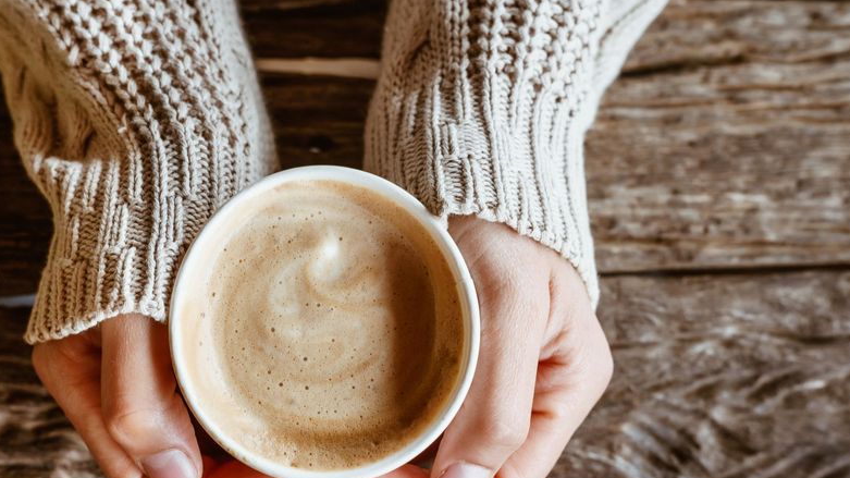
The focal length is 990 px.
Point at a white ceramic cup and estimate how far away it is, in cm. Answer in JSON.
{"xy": [197, 287], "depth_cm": 29.0}
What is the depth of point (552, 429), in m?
0.331
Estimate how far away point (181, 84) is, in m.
0.326
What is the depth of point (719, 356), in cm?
40.0
